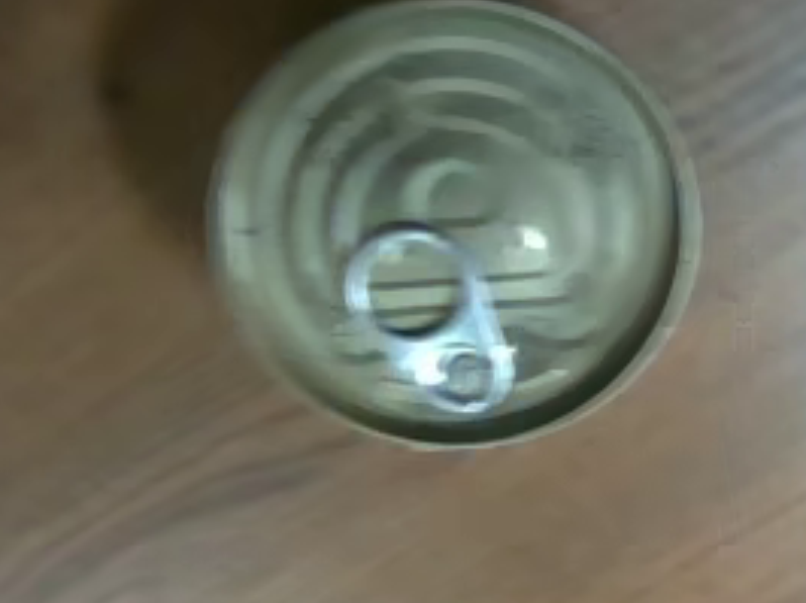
would the tuna can be more than 3 cm across
Return a boolean.
Answer: True
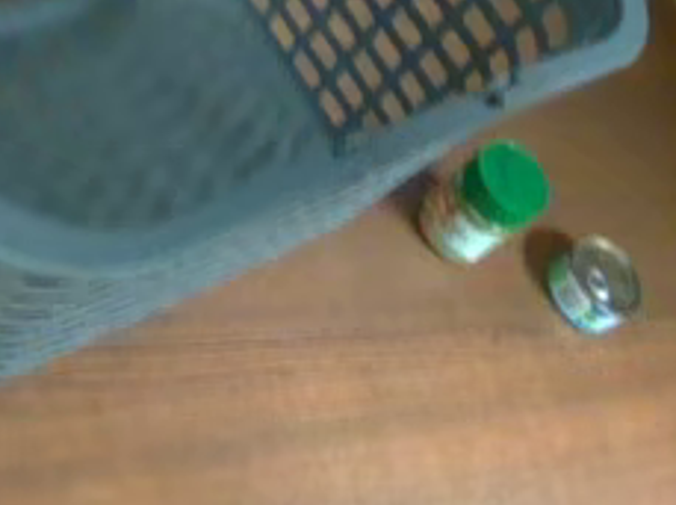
would the jar located at [485, 202] be more than 4 cm across
Return a boolean.
Answer: True
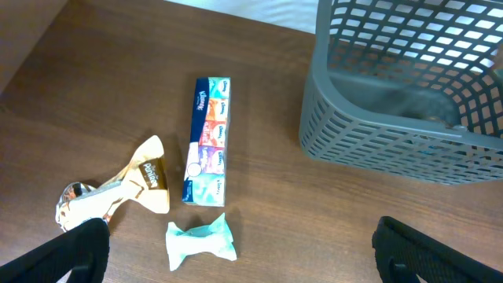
would the tissue pack located at [205, 170] be more than 10 cm across
Return a boolean.
Answer: False
